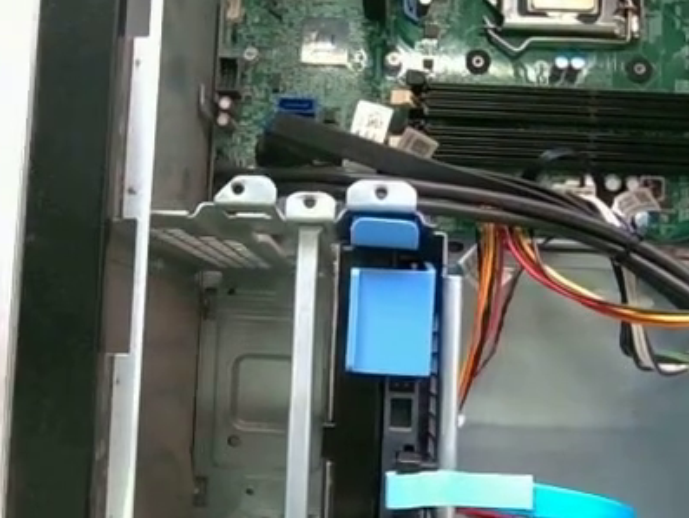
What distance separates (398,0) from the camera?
12.48 inches

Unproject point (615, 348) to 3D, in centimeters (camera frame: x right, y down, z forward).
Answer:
(12.9, 4.3, 32.0)

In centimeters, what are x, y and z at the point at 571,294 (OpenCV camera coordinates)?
(8.0, 1.3, 23.8)

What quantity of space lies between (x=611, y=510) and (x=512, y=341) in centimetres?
16.3

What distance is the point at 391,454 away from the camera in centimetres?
17.0

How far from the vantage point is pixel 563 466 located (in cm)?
31.3

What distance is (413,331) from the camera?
0.168m

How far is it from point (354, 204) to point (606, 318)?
0.652ft

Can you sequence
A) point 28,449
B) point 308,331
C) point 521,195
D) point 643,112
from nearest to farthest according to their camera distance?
point 28,449 → point 308,331 → point 521,195 → point 643,112

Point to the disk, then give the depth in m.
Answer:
(405,454), 0.168 m

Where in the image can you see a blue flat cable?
[568,504]

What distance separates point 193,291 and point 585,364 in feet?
0.608

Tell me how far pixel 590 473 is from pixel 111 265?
24.8 cm

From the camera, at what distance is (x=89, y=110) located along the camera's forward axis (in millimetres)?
161

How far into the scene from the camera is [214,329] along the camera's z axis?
0.322m

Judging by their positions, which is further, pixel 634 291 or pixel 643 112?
pixel 643 112

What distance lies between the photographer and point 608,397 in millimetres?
317

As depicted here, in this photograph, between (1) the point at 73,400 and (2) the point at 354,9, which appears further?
(2) the point at 354,9

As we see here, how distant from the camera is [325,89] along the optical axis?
32.3cm
